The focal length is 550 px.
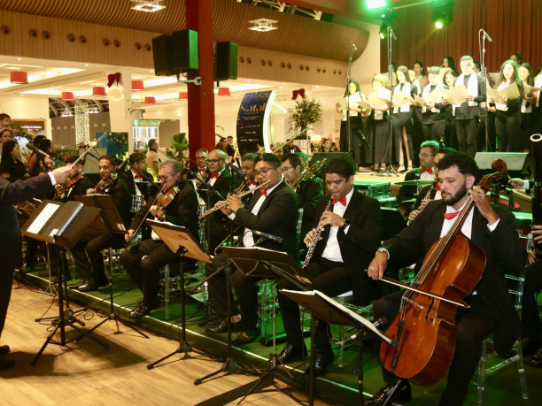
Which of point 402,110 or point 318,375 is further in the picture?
point 402,110

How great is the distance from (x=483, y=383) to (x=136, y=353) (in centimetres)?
259

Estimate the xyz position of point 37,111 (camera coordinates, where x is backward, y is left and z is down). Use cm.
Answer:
(-2092, 890, -351)

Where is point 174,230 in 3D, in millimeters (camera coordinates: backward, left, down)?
(-3661, 640, 183)

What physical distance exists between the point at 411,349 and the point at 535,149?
1.63 m

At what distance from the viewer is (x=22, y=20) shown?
34.6ft

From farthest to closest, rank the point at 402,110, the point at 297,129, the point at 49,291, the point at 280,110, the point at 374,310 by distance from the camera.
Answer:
the point at 297,129
the point at 402,110
the point at 280,110
the point at 49,291
the point at 374,310

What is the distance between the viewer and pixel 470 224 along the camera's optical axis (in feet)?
10.3

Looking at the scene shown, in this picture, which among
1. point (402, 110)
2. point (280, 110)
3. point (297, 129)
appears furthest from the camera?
point (297, 129)

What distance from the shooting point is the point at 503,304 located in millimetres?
3009

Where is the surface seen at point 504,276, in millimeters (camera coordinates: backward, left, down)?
(-3109, -1309, 413)

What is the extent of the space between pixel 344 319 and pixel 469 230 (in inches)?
38.7

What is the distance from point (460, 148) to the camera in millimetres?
9679

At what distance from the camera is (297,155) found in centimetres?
541

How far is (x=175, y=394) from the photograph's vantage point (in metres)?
3.59

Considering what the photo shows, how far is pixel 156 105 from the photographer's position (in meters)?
25.9

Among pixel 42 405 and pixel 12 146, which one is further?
pixel 12 146

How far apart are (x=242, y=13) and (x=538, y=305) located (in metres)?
11.2

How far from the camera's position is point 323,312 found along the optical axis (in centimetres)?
270

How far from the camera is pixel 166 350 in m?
4.42

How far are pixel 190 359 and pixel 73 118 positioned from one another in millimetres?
13142

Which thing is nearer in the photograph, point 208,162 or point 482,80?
point 208,162

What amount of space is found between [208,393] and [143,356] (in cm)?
89
